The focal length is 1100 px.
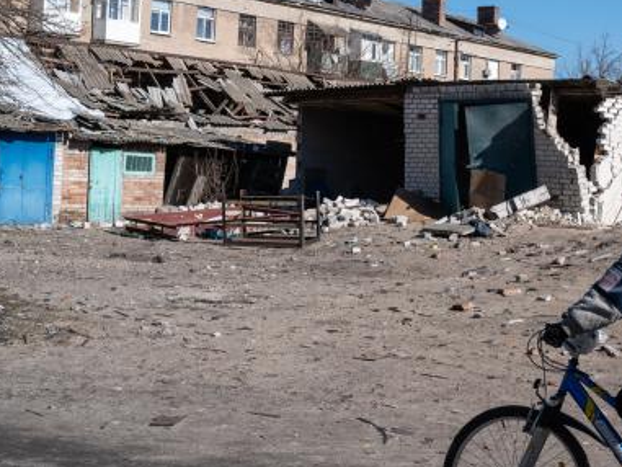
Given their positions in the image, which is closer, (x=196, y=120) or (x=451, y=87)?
(x=451, y=87)

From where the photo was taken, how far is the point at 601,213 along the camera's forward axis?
2278cm

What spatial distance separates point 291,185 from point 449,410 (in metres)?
23.8

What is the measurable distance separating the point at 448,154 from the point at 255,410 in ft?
54.8

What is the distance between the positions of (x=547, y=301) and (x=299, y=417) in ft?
17.8

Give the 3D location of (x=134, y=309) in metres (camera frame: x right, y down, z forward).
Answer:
(-1.87, 0.80, 12.47)

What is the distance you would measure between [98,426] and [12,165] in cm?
2035

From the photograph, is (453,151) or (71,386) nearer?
(71,386)

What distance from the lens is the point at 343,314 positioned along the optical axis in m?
12.2

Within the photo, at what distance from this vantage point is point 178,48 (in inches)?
1790

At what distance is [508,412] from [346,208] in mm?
19803

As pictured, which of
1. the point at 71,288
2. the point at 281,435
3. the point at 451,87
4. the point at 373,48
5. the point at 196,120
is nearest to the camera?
the point at 281,435

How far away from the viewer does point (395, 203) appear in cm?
2381

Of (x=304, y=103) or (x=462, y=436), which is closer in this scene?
(x=462, y=436)

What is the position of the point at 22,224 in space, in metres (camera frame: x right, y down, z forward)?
(-6.58, -0.27, 26.85)

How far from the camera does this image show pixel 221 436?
7.03 metres

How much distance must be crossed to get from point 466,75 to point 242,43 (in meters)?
14.8

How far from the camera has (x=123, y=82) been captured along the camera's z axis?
35.7 meters

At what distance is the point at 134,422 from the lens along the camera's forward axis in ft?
24.5

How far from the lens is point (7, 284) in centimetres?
1444

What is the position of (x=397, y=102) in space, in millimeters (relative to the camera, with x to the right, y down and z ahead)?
(2034, -3107, 25825)

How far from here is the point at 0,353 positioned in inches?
388

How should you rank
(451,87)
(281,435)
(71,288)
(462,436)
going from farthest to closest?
(451,87)
(71,288)
(281,435)
(462,436)
